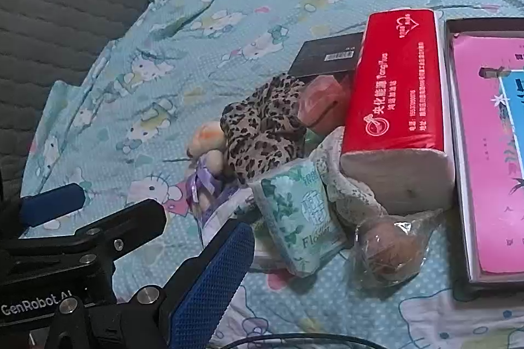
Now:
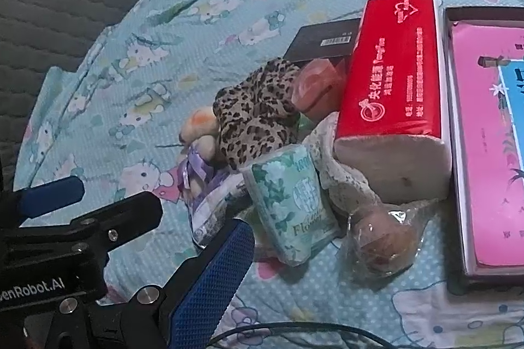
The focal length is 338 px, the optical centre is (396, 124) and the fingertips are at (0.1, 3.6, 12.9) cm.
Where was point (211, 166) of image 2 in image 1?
[219, 180]
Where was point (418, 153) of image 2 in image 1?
[422, 165]
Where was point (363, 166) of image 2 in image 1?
[368, 179]
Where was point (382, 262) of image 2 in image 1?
[388, 271]
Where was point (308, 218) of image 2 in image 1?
[316, 231]
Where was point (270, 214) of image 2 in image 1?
[279, 228]
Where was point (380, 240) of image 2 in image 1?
[387, 250]
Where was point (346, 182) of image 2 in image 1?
[353, 195]
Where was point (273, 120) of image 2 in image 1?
[280, 136]
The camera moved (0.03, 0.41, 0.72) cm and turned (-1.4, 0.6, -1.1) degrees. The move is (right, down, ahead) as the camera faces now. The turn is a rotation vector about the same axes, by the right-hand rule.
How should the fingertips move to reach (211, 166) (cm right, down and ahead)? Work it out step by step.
In image 1: (219, 180)
Lens distortion: too large to triangulate
Depth by eye ≈ 28.1 cm
Right of the camera ≈ -17.4 cm
Down from the camera ≈ 3.9 cm
From the fingertips = (right, down, depth) − fingertips = (-17.4, 3.9, 28.1) − (0.1, 3.6, 12.9) = (-17.5, 0.3, 15.2) cm
Would the fingertips close on that exact spot? no
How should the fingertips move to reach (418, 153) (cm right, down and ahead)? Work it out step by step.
In image 1: (422, 165)
Lens distortion: small
With the camera's turn undone = (422, 165) rotated by (1.4, -0.6, 1.1) degrees = (418, 157)
Parallax in y = 157 − 153 = 4 px, too small to triangulate
Depth by eye ≈ 21.9 cm
Right of the camera = (x − centre x) × depth ÷ focal length = (418 − 396) × 21.9 ÷ 338 = 1.4 cm
Down from the camera = (y − centre y) × depth ÷ focal length = (153 − 124) × 21.9 ÷ 338 = 1.9 cm
From the fingertips = (right, down, depth) − fingertips = (1.4, 1.9, 21.9) − (0.1, 3.6, 12.9) = (1.3, -1.7, 9.0) cm
Would the fingertips close on that exact spot? no
